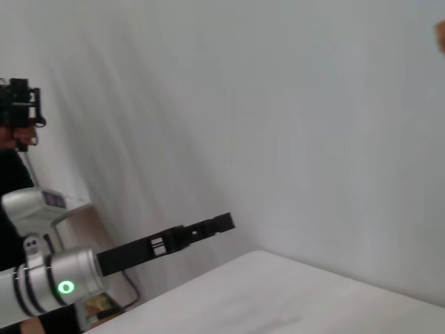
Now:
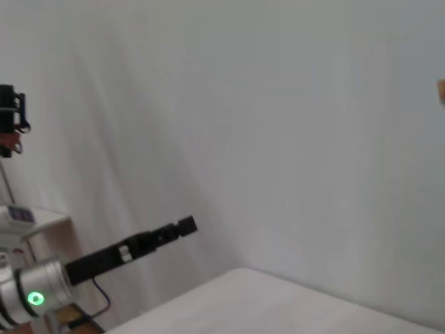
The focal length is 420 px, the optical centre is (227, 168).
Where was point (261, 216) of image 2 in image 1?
[275, 197]
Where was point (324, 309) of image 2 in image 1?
[341, 290]
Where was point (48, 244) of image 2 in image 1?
[73, 231]
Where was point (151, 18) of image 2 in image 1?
out of view
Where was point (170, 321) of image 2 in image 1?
[185, 304]
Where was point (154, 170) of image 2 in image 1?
[169, 155]
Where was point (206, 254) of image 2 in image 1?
[223, 237]
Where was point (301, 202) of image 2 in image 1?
[315, 182]
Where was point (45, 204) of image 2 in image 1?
[69, 193]
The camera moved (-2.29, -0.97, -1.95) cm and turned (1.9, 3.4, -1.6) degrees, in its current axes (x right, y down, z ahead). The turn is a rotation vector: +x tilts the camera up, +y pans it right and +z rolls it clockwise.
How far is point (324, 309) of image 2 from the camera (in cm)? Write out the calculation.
In image 1: (341, 290)
Lens distortion: small
Corrected for the turn = (341, 290) rotated by (-1.9, -3.4, 1.6) degrees = (312, 306)
Shift in x = 312 − 324 = -12 px
Pixels from centre = 312 − 227 = 85 px
Depth = (focal length × move right − pixels from centre × move ahead) ÷ shift = (420 × (-2.29) − 85 × (-1.95)) ÷ (-12) = (-961.8 − (-165.75)) ÷ (-12) = -796.05 ÷ (-12) = 66.3 cm
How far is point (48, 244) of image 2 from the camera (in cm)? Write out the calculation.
In image 1: (73, 231)
Lens distortion: small
Corrected for the turn = (73, 231) rotated by (-1.9, -3.4, 1.6) degrees = (41, 242)
Shift in x = 41 − 48 = -7 px, too small to triangulate
Depth ≈ 206.3 cm
